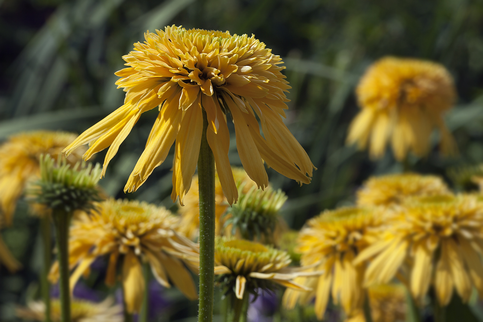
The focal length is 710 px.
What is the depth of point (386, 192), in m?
0.468
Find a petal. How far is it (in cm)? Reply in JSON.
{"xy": [187, 150], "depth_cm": 25.0}
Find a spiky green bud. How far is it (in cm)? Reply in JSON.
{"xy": [67, 185], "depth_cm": 33.0}
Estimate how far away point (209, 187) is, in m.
0.253
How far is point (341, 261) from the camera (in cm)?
37.6
